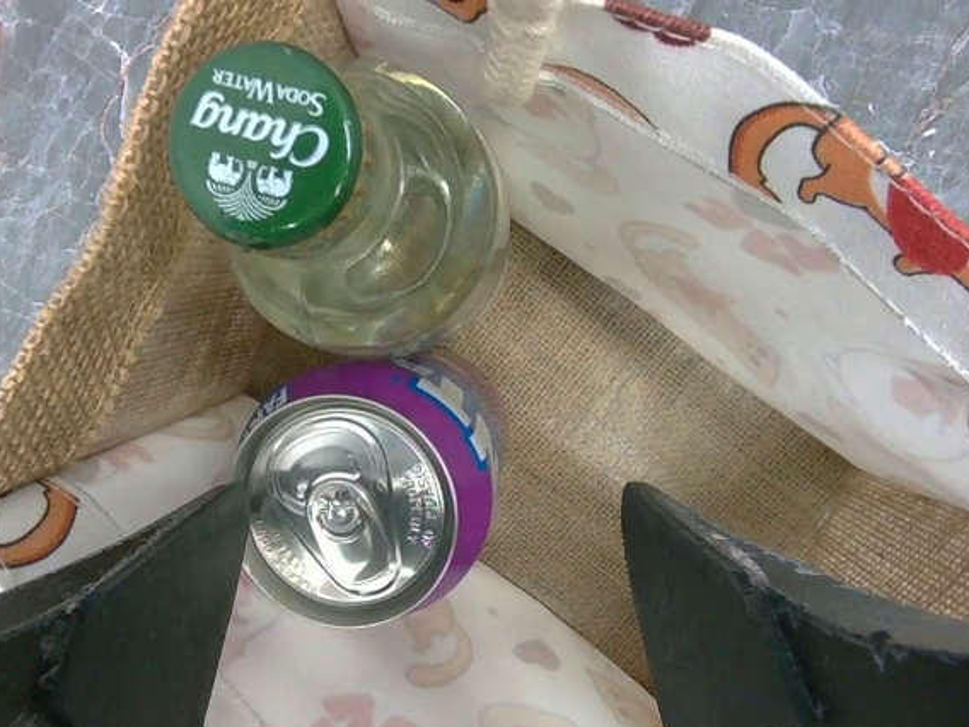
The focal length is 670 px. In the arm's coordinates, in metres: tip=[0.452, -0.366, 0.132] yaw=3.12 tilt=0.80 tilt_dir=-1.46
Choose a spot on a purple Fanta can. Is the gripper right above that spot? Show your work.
Purple Fanta can: at (367, 459)
Going straight down, the gripper lands at: (429, 494)
Gap right in the image ≈ -0.013 m
Gap up in the image ≈ 0.009 m
Image right, in the arm's axes = (cos(yaw), sin(yaw)) = (cos(3.12), sin(3.12)) = (-1.000, 0.022)
Image up, in the arm's axes = (-sin(yaw), cos(yaw)) = (-0.022, -1.000)
Move = gap right · image right + gap up · image up = -0.013 · (-1.000, 0.022) + 0.009 · (-0.022, -1.000) = (0.013, -0.009) m
Target = tip + move = (0.452, -0.366) + (0.013, -0.009) = (0.465, -0.375) m
Distance to move = √(0.013² + (-0.009)²) = 0.016 m
Lined up (within 0.02 m)? 0.016 < 0.02, so yes
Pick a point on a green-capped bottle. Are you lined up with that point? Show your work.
Green-capped bottle: at (348, 186)
Going straight down, the gripper lands at: (429, 494)
Gap right in the image ≈ -0.002 m
Gap up in the image ≈ 0.054 m
Image right, in the arm's axes = (cos(yaw), sin(yaw)) = (cos(3.12), sin(3.12)) = (-1.000, 0.022)
Image up, in the arm's axes = (-sin(yaw), cos(yaw)) = (-0.022, -1.000)
Move = gap right · image right + gap up · image up = -0.002 · (-1.000, 0.022) + 0.054 · (-0.022, -1.000) = (0.001, -0.054) m
Target = tip + move = (0.452, -0.366) + (0.001, -0.054) = (0.453, -0.420) m
Distance to move = √(0.001² + (-0.054)²) = 0.054 m
Lined up (within 0.02 m)? 0.054 ≥ 0.02, so no
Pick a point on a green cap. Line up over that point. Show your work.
Green cap: at (265, 135)
Going straight down, the gripper lands at: (429, 494)
Gap right in the image ≈ -0.012 m
Gap up in the image ≈ 0.061 m
Image right, in the arm's axes = (cos(yaw), sin(yaw)) = (cos(3.12), sin(3.12)) = (-1.000, 0.022)
Image up, in the arm's axes = (-sin(yaw), cos(yaw)) = (-0.022, -1.000)
Move = gap right · image right + gap up · image up = -0.012 · (-1.000, 0.022) + 0.061 · (-0.022, -1.000) = (0.011, -0.061) m
Target = tip + move = (0.452, -0.366) + (0.011, -0.061) = (0.463, -0.427) m
Distance to move = √(0.011² + (-0.061)²) = 0.062 m
Lined up to begin with (within 0.02 m)? 0.062 ≥ 0.02, so no
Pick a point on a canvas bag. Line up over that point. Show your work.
Canvas bag: at (613, 401)
Going straight down, the gripper lands at: (429, 494)
Gap right in the image ≈ 0.054 m
Gap up in the image ≈ 0.012 m
Image right, in the arm's axes = (cos(yaw), sin(yaw)) = (cos(3.12), sin(3.12)) = (-1.000, 0.022)
Image up, in the arm's axes = (-sin(yaw), cos(yaw)) = (-0.022, -1.000)
Move = gap right · image right + gap up · image up = 0.054 · (-1.000, 0.022) + 0.012 · (-0.022, -1.000) = (-0.054, -0.011) m
Target = tip + move = (0.452, -0.366) + (-0.054, -0.011) = (0.398, -0.377) m
Distance to move = √((-0.054)² + (-0.011)²) = 0.055 m
Lined up to begin with (within 0.02 m)? 0.055 ≥ 0.02, so no
